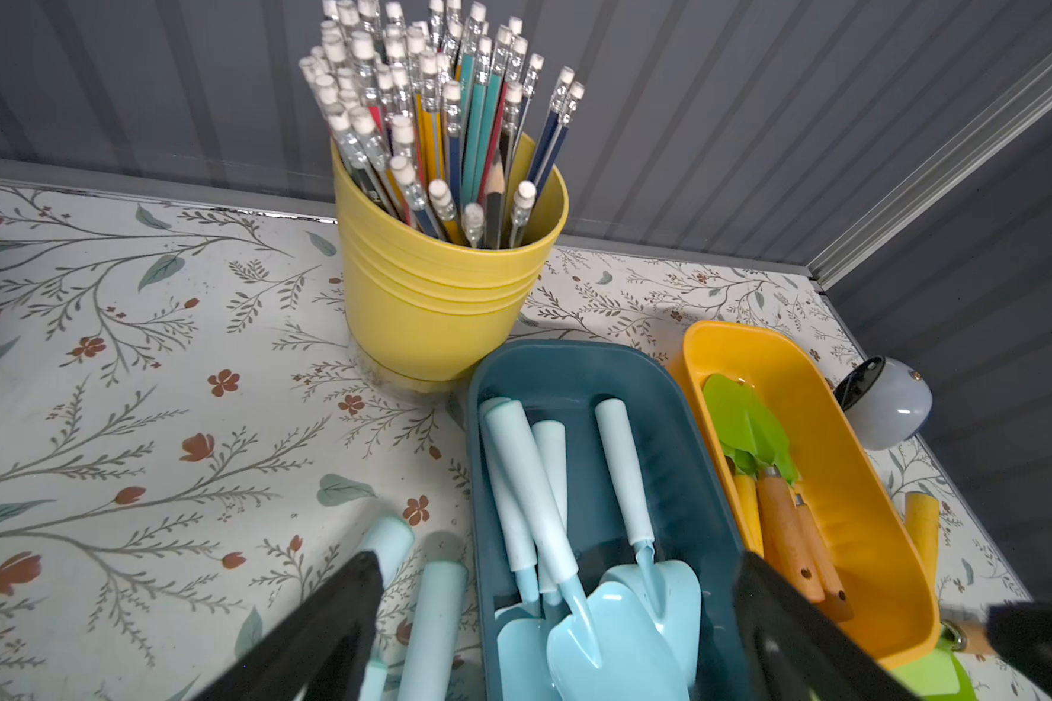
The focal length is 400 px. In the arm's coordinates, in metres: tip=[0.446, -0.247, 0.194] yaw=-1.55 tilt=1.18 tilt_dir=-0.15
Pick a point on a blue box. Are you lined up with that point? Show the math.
Blue box: at (577, 366)
Where the gripper would land if lowered straight down: (442, 632)
Error right in the picture: about 0.071 m
Error up in the picture: about 0.161 m
Picture right, in the arm's axes = (cos(yaw), sin(yaw)) = (cos(-1.55), sin(-1.55)) = (0.021, -1.000)
Picture up, in the arm's axes = (-sin(yaw), cos(yaw)) = (1.000, 0.021)
Move = error right * picture right + error up * picture up = 0.071 * (0.021, -1.000) + 0.161 * (1.000, 0.021) = (0.162, -0.068) m
Goal = tip + move = (0.446, -0.247) + (0.162, -0.068) = (0.608, -0.315) m
Distance to move = sqrt(0.162^2 + (-0.068)^2) = 0.176 m
Lined up (within 0.02 m)? 0.176 >= 0.02, so no
